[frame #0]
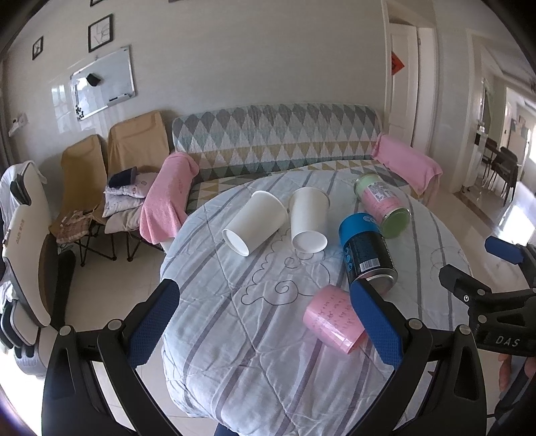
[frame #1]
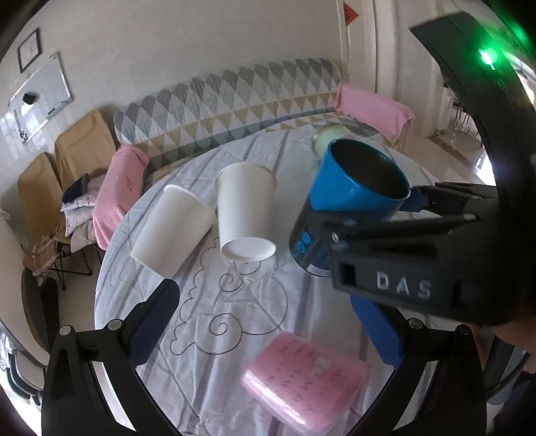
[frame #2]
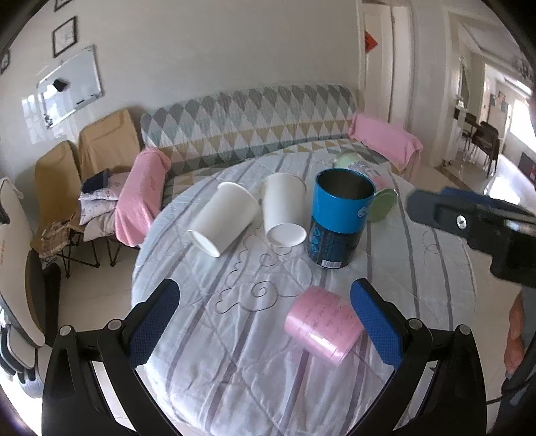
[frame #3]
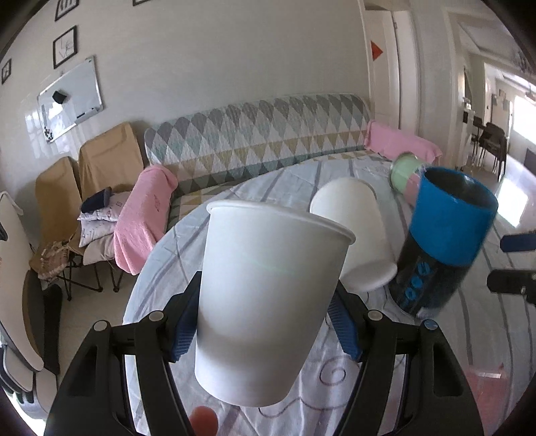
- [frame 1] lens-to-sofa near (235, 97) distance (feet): 4
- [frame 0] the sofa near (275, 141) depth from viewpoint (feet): 4
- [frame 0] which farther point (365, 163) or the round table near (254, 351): point (365, 163)
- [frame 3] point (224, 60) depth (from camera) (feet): 3
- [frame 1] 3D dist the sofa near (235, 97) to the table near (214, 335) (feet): 4
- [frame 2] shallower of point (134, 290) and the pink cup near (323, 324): pink cup near (323, 324)
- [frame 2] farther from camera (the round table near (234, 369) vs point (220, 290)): point (220, 290)
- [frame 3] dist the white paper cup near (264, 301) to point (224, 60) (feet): 5
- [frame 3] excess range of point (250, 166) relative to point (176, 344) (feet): 4
